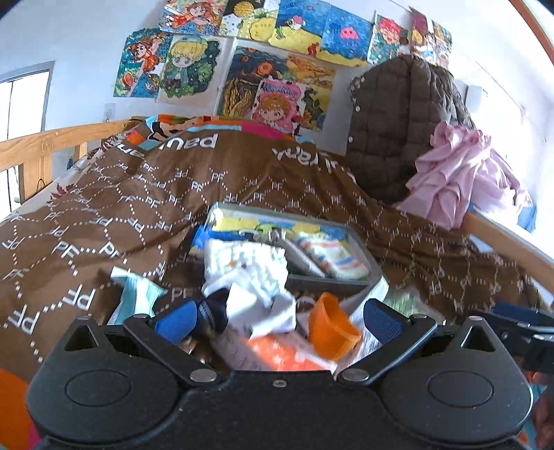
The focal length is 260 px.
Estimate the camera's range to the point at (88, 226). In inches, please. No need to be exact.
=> 12 in
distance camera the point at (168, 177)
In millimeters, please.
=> 610 mm
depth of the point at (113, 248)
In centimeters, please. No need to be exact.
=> 31 cm
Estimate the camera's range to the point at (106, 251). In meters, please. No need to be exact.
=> 0.29 m
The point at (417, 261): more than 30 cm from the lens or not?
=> yes
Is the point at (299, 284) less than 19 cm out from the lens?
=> no
